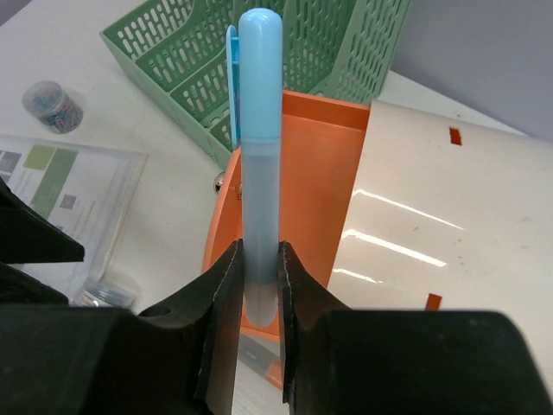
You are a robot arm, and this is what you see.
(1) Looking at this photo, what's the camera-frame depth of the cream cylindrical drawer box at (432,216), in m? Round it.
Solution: 0.18 m
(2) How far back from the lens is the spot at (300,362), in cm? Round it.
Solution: 6 cm
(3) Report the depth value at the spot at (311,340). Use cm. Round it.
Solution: 5 cm
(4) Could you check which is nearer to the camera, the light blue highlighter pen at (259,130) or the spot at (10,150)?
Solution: the light blue highlighter pen at (259,130)
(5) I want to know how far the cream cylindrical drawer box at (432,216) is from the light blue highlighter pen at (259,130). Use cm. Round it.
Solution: 12 cm
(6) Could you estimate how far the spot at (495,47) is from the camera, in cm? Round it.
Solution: 42 cm
